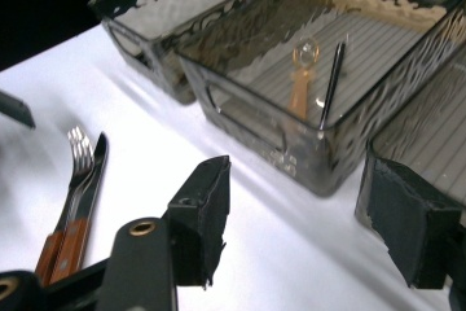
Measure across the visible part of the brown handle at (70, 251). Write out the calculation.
Actual span ≈ 1.6 cm
Opposite edges: (61, 249), (82, 255)
Span in the image = √((82 − 61)² + (255 − 249)²) = 22 px
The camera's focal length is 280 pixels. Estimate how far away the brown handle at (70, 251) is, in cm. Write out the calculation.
Depth = focal length × actual span ÷ span in the image = 280 × 1.6 ÷ 22 = 20.4 cm
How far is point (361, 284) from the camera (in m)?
0.17
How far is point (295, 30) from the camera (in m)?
0.32
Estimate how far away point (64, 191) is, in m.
0.25
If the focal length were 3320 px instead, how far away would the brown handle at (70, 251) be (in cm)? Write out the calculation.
Depth = focal length × actual span ÷ span in the image = 3320 × 1.6 ÷ 22 = 241.5 cm
